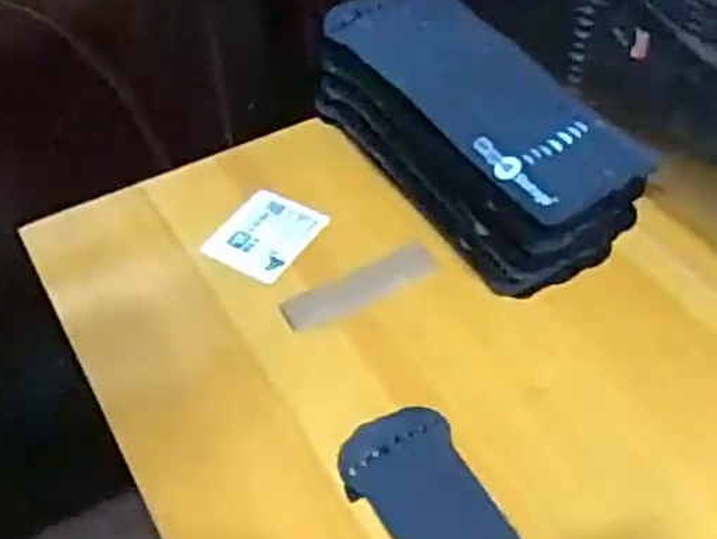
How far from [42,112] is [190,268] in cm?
18.0

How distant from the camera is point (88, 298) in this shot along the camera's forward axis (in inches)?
18.54

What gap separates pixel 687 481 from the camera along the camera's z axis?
1.245 feet

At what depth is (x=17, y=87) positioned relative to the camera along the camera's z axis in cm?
55.1

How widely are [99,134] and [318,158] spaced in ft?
0.538

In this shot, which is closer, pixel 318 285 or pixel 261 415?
pixel 261 415

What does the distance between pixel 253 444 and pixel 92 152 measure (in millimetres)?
284

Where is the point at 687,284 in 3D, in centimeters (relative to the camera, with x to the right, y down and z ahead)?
(17.7, 0.8, 46.2)

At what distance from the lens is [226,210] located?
1.640 ft

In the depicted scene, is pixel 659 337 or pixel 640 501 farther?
pixel 659 337

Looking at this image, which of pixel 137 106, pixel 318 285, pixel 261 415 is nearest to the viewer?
pixel 261 415

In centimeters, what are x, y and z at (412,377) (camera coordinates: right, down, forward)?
(2.6, 5.2, 41.3)

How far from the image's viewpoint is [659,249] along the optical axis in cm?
47.4

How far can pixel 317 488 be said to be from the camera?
1.247ft

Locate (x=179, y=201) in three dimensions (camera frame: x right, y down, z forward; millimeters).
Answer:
(-106, -40, 508)

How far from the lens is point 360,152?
531mm

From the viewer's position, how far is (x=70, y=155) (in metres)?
0.590

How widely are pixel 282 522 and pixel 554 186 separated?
0.669ft

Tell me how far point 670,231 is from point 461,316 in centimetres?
13.9

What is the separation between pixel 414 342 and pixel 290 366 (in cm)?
6.3

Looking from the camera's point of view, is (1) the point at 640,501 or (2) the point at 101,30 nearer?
(1) the point at 640,501

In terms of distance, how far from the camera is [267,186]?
1.695ft

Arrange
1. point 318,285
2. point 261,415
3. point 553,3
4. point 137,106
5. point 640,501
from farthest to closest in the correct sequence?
point 137,106, point 553,3, point 318,285, point 261,415, point 640,501
